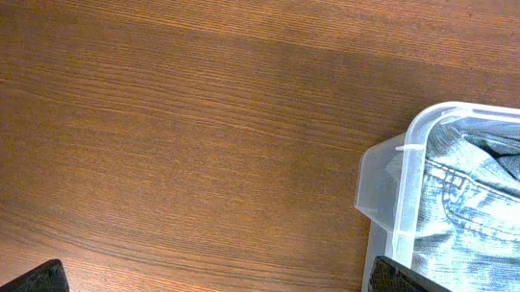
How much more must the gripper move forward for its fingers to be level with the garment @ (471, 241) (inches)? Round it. 4 in
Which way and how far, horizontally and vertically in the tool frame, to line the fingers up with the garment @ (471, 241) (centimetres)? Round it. right 19 cm / down 8 cm
